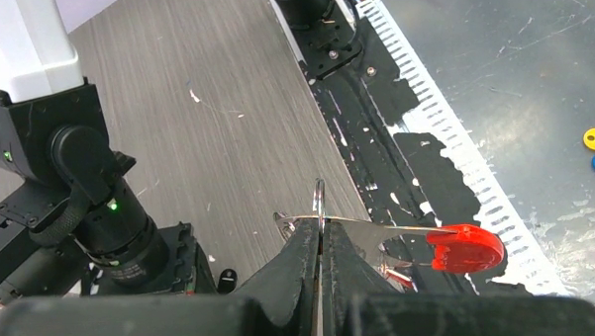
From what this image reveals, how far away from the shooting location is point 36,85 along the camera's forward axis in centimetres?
27.1

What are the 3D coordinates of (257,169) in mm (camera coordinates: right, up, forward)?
(-47, -2, 524)

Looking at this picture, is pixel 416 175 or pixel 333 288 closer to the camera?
pixel 333 288

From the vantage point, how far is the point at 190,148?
0.58 metres

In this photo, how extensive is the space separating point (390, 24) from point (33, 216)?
41.8cm

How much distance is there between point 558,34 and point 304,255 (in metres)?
0.45

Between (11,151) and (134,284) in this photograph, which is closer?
(11,151)

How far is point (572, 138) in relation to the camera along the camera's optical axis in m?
0.39

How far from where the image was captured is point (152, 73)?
660 millimetres

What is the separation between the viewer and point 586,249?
13.91 inches

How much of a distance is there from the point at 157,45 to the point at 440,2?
0.42 m

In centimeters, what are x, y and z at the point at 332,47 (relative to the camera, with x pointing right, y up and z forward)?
(4.3, 14.7, 52.6)

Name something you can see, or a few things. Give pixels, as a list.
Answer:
- keyring [319,197]

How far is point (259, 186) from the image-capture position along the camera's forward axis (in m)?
0.52

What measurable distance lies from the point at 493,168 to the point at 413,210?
8.8cm

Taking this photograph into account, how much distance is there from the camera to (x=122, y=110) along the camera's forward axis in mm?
659

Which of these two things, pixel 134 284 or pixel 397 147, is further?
pixel 397 147

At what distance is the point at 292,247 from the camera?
4.49 inches
